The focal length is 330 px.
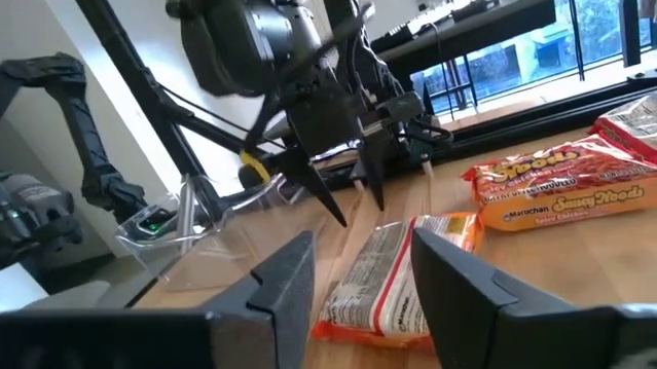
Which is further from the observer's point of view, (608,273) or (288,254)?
(608,273)

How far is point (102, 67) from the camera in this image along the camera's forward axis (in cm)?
264.7

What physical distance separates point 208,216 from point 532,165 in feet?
1.733

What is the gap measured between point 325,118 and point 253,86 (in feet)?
0.201

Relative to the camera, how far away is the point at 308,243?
9.1cm

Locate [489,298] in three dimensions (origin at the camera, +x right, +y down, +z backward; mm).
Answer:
(30, 21, -61)

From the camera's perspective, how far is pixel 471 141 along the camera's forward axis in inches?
17.99

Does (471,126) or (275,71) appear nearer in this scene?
(275,71)

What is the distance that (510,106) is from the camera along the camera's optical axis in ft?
1.829

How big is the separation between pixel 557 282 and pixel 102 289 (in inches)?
26.23

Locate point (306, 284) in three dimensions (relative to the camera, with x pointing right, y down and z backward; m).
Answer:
(-0.006, 0.026, -0.086)

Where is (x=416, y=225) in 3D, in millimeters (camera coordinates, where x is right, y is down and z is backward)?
(82, 38, -307)

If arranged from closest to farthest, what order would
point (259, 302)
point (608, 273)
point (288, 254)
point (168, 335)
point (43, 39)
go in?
point (168, 335) < point (259, 302) < point (288, 254) < point (608, 273) < point (43, 39)

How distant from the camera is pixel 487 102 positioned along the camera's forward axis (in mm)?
3211

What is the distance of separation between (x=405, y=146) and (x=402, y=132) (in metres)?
0.026

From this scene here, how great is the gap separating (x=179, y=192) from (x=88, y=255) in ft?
12.743

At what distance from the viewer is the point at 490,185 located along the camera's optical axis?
0.319 meters

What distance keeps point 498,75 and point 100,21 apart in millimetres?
3342

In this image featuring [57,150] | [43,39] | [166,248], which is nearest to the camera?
[166,248]

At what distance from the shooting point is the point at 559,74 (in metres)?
3.012

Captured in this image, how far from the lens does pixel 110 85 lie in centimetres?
267.0

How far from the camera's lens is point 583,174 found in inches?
10.52

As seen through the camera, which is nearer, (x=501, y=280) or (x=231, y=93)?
(x=501, y=280)
